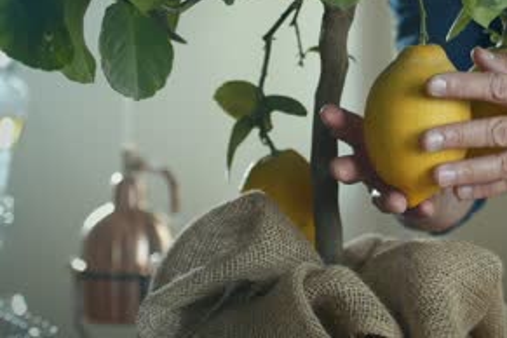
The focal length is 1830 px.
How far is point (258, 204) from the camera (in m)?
1.25
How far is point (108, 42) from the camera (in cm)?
115.8
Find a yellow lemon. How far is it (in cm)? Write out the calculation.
Pixel: (410, 122)
Edge pixels: (408, 204), (417, 46)
Span in the image = √((417 − 408)² + (204 − 46)²) = 158 px
True span ≈ 10.3 cm
Distance from the camera = focal length × true span ÷ span in the image = 1830 × 10.3 ÷ 158 = 119.3 cm
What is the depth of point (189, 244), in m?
1.27
